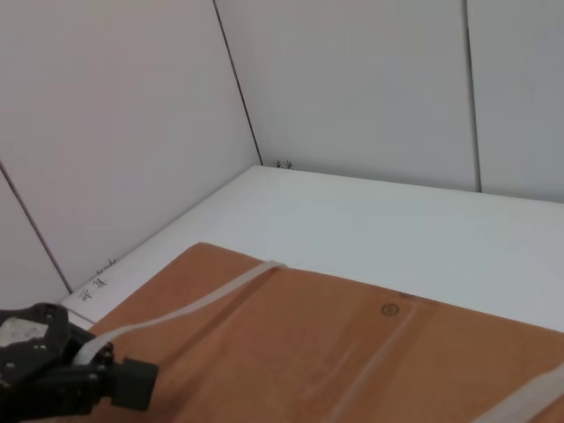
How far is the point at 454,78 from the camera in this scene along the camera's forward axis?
2.174 ft

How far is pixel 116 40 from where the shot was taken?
740 mm

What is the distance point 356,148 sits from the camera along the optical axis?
83.2cm

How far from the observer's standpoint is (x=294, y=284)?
0.634 m

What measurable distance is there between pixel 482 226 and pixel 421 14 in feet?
0.872

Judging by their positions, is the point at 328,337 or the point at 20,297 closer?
the point at 328,337

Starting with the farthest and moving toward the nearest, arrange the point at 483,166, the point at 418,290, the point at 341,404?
the point at 483,166 → the point at 418,290 → the point at 341,404

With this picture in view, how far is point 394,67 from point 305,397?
17.34 inches

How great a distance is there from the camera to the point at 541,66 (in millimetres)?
589

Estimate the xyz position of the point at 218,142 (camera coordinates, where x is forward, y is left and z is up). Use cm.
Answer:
(92.5, 12.0, 12.2)

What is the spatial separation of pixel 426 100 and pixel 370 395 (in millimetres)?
403

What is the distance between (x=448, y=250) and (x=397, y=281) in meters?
0.077

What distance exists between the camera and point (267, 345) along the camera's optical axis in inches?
21.80

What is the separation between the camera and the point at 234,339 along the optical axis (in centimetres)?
57.4

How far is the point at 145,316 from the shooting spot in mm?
646

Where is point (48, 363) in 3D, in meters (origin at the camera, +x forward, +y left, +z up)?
(0.362, 0.160, -0.101)

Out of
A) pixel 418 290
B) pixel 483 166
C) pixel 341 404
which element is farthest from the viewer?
pixel 483 166

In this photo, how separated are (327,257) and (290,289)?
0.272 ft

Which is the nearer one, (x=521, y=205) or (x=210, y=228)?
(x=521, y=205)

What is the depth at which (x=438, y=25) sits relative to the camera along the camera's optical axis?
2.091 feet

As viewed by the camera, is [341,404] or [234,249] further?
[234,249]

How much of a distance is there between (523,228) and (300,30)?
40.9cm

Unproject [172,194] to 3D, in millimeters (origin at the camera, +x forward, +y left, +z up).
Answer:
(875, 190, 30)
